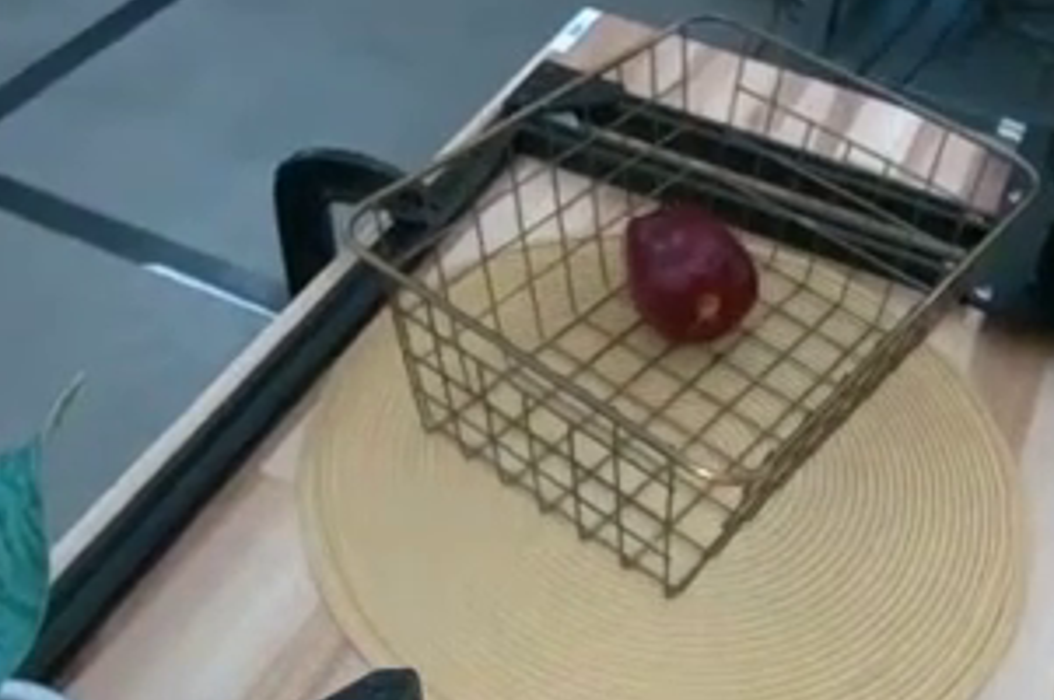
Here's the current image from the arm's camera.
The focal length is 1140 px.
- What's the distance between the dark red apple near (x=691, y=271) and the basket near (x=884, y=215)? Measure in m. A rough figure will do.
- about 0.19 meters
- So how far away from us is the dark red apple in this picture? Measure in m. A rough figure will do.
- about 0.61 meters
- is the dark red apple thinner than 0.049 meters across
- no
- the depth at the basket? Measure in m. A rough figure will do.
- about 0.73 meters
